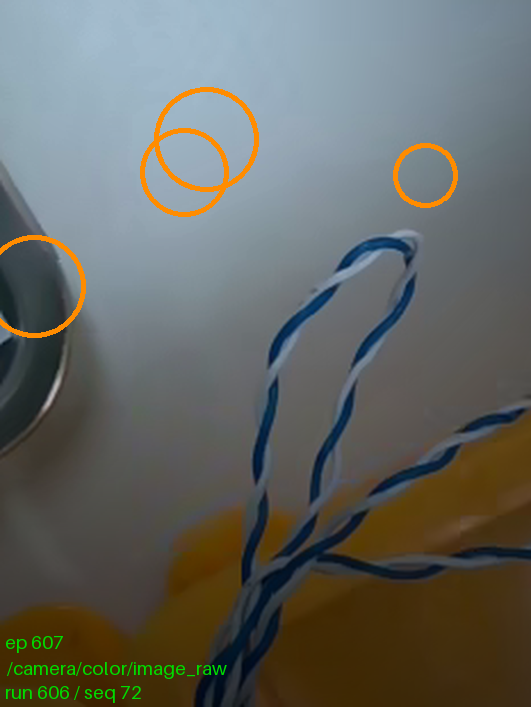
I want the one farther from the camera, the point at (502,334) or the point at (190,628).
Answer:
The point at (502,334)
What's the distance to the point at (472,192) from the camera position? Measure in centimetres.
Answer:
About 25.5 cm
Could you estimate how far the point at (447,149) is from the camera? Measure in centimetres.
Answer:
About 25.3 cm
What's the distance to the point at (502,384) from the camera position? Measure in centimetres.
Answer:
About 26.3 cm
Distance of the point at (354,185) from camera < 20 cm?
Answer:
Nope
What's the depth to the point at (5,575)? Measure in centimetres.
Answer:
About 26.0 cm
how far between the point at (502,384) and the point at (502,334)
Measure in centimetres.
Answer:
About 1.5 cm
